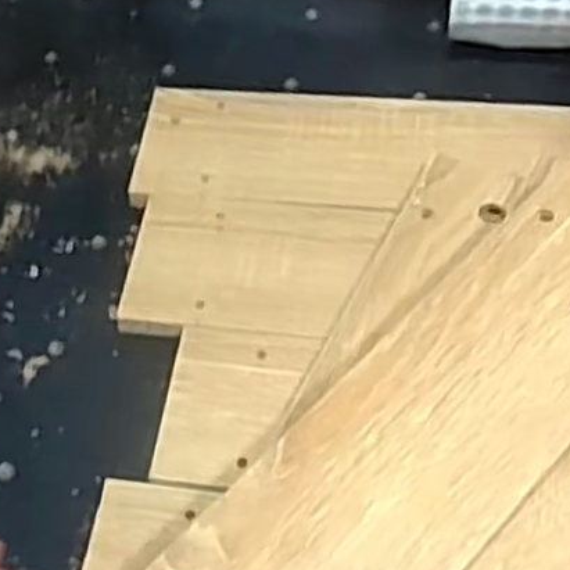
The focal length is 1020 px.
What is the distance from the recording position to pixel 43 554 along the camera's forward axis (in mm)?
467

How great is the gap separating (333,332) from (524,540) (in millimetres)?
159

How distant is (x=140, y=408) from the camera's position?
509mm

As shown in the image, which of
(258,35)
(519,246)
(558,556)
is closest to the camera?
(558,556)

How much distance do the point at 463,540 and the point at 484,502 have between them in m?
0.019

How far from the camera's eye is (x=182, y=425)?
501 millimetres

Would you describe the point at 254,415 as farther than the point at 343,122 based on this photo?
No

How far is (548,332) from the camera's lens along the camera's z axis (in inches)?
17.99

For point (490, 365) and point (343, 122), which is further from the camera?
point (343, 122)

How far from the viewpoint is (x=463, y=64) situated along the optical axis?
0.673m

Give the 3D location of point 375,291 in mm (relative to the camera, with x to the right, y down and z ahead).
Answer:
(47, 4, 541)

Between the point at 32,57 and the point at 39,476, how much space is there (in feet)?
1.045

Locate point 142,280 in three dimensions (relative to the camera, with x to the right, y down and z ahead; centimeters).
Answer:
(-7.8, -0.2, 55.7)

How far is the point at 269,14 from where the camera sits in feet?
2.322

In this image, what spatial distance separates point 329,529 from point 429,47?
15.16 inches

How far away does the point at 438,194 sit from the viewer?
57.5 centimetres

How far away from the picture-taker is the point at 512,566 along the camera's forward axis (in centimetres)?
40.5

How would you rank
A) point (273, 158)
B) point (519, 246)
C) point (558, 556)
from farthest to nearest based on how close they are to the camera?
point (273, 158)
point (519, 246)
point (558, 556)

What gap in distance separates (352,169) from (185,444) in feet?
0.650

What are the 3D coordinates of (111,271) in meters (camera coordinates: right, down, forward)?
(-0.098, -0.008, 0.575)

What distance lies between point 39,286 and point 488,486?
283 millimetres

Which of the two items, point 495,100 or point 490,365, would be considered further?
point 495,100

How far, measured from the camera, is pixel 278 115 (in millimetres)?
632
